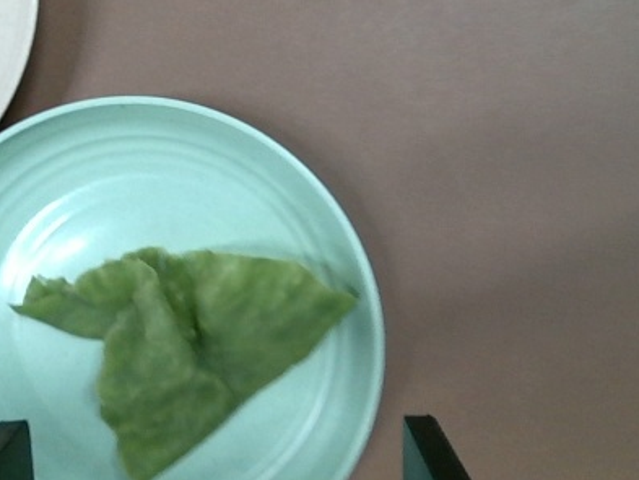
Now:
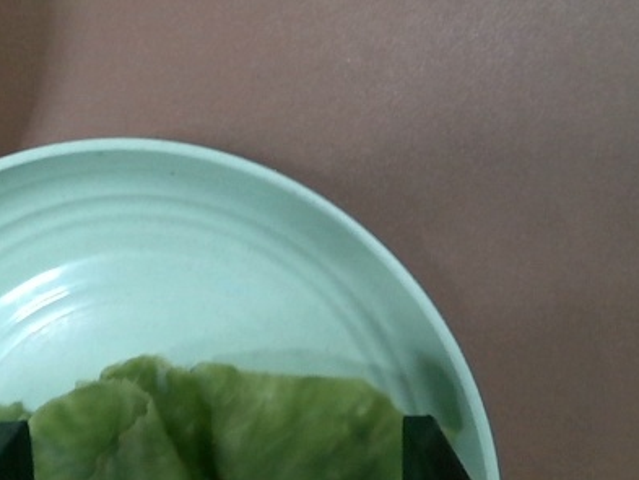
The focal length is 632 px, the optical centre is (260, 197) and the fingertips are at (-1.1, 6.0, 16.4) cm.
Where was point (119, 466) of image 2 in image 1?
[132, 317]
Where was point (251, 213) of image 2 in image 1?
[225, 150]
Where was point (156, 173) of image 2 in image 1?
[160, 120]
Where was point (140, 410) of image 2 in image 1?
[147, 277]
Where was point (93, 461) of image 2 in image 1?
[115, 314]
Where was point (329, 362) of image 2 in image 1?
[275, 252]
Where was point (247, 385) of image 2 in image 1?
[218, 262]
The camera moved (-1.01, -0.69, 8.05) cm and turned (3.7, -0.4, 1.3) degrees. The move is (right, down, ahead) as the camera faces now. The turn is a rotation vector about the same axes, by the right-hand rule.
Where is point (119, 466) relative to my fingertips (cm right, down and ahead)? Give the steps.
Same point in image 1: (132, 317)
Lens distortion: small
With the camera's turn undone = (132, 317) rotated by (-3.7, 0.4, -1.3) degrees = (138, 363)
Parallax in y = 363 − 466 = -103 px
Pixels from centre = 363 − 197 = 166 px
Depth = (focal length × move down − pixels from centre × move ahead) / parallax = (632 × (-0.69) − 166 × 8.05) / (-103) = (-436.08 − 1336.3) / (-103) = -1772.38 / (-103) = 17.2 cm
Right of the camera = (x − centre x) × depth / focal length = (119 − 260) × 17.2 / 632 = -3.8 cm
Down from the camera = (y − centre y) × depth / focal length = (466 − 197) × 17.2 / 632 = 7.3 cm
From the fingertips = (right, down, depth) − fingertips = (-3.8, 7.3, 17.2) − (-1.1, 6.0, 16.4) = (-2.7, 1.3, 0.8) cm
Between the fingers? maybe
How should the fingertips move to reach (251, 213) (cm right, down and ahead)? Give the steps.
Same point in image 1: (225, 150)
Lens distortion: small
With the camera's turn undone = (225, 150) rotated by (-3.7, 0.4, -1.3) degrees = (229, 192)
Parallax in x = 229 − 251 = -22 px
Pixels from centre = 229 − 260 = -31 px
Depth = (focal length × move right − pixels from centre × move ahead) / parallax = (632 × (-1.01) − (-31) × 8.05) / (-22) = (-638.32 − (-249.55)) / (-22) = -388.77 / (-22) = 17.7 cm
Right of the camera = (x − centre x) × depth / focal length = (251 − 260) × 17.7 / 632 = -0.3 cm
Down from the camera = (y − centre y) × depth / focal length = (213 − 197) × 17.7 / 632 = 0.4 cm
From the fingertips = (right, down, depth) − fingertips = (-0.3, 0.4, 17.7) − (-1.1, 6.0, 16.4) = (0.8, -5.6, 1.3) cm
Between the fingers? no
